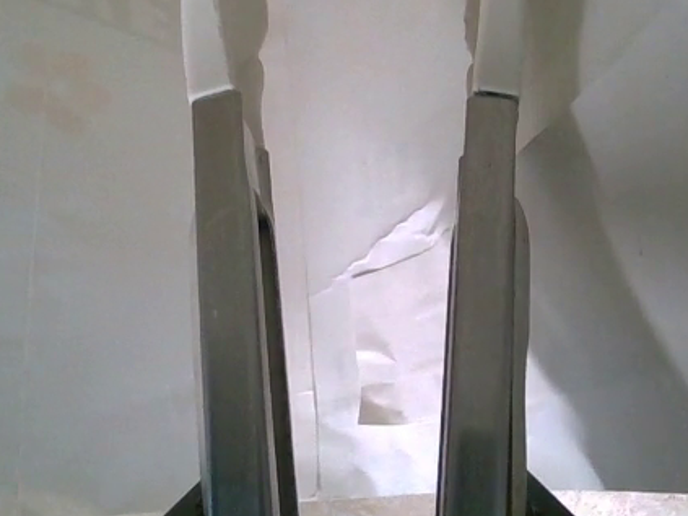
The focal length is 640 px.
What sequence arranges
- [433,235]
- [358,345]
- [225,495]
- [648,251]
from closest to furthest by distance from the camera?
[225,495], [648,251], [433,235], [358,345]

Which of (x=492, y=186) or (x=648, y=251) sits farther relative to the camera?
(x=648, y=251)

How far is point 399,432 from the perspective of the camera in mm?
217

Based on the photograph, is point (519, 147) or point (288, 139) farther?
point (288, 139)

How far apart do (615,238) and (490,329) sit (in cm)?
11.2

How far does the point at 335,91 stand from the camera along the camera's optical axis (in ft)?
0.704

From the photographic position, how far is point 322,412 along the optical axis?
0.234 metres

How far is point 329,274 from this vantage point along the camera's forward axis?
0.226m

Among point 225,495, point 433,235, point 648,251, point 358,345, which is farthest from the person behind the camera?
point 358,345

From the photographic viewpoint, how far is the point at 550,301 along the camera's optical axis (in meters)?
0.187

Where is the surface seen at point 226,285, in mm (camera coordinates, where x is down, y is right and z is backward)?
(4, -15, -81)

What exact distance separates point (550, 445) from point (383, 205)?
9.2 centimetres

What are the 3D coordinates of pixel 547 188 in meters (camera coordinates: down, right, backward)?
(-0.020, 0.059, -0.185)

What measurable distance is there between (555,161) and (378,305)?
0.240 ft

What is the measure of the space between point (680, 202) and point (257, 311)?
0.131 m

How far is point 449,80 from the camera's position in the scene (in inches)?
7.59

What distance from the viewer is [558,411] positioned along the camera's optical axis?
0.618ft

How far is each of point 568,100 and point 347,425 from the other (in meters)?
0.132

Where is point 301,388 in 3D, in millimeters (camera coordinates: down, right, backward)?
(49, -16, -238)

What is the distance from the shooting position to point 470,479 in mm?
74

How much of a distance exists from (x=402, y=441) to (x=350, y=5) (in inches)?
5.73

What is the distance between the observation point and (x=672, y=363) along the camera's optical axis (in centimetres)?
16.8
